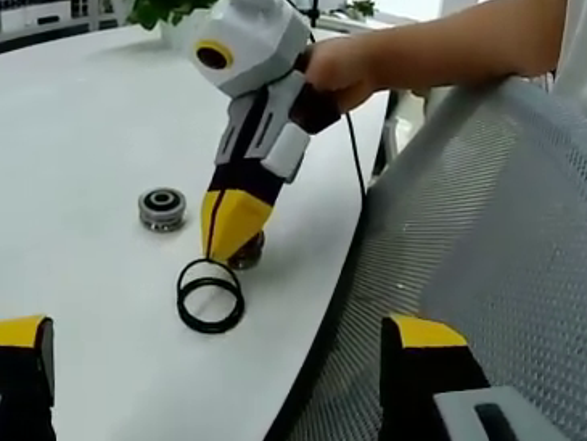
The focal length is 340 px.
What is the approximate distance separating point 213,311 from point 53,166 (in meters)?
0.259

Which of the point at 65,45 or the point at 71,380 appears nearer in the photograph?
the point at 71,380

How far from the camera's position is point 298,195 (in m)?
0.350

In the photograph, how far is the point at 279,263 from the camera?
0.270 metres

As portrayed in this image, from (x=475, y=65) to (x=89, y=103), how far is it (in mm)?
551

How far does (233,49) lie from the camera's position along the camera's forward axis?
7.74 inches

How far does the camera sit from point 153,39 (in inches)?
38.31

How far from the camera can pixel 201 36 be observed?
0.192 metres

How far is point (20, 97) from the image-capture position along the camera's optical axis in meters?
0.453

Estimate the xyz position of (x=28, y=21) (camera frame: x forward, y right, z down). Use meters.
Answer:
(1.497, -1.783, -1.321)

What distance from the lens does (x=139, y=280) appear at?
0.226 metres

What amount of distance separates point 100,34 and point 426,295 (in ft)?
4.623

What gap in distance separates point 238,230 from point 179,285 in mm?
64

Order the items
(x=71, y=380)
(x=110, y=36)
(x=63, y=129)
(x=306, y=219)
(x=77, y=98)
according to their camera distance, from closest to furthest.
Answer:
(x=71, y=380) → (x=306, y=219) → (x=63, y=129) → (x=77, y=98) → (x=110, y=36)

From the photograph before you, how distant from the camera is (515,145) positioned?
0.689ft

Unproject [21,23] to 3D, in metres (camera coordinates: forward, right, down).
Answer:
(1.460, -1.809, -1.294)

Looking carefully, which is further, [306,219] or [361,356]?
[306,219]
